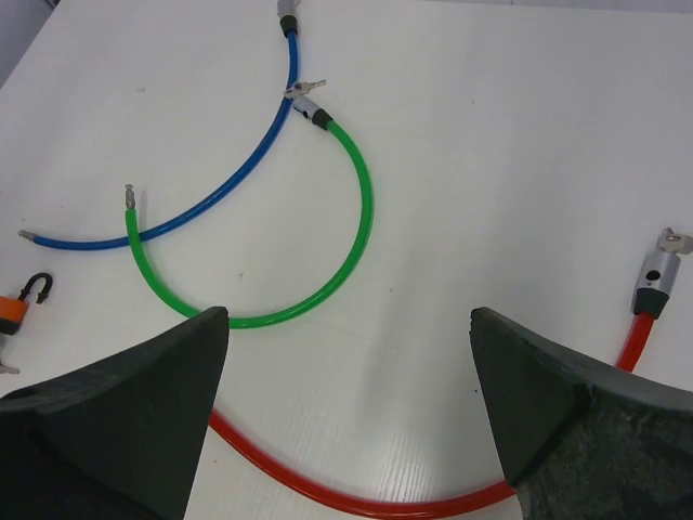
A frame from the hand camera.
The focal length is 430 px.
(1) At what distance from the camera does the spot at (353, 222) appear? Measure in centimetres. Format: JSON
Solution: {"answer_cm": 47.5}
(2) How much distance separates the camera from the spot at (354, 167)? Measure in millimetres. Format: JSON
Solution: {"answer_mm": 500}
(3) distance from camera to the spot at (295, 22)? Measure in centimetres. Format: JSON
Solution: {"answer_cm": 58.2}
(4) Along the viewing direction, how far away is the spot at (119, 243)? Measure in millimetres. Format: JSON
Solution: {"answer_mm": 526}
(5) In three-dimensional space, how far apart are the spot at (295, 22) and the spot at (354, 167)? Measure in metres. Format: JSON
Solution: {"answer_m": 0.250}
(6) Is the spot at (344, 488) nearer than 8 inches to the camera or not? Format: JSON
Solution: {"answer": false}
